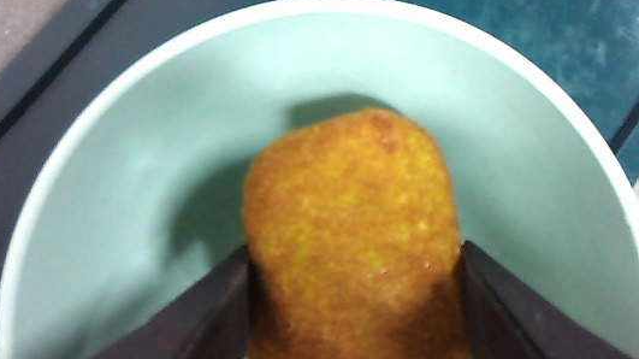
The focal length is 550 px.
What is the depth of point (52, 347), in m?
0.103
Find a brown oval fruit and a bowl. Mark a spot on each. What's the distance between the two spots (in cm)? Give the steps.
Brown oval fruit: pixel (351, 218), depth ≈ 10.7 cm
Bowl: pixel (131, 209), depth ≈ 12.5 cm
Offset across the image ≈ 5.0 cm
Depth offset = 12.5 - 10.7 = 1.8 cm
Total distance = √(offset across the image² + depth offset²) = √(5.0² + 1.8²) = 5.3 cm
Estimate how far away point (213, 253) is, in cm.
15.1
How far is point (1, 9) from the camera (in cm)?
16.3
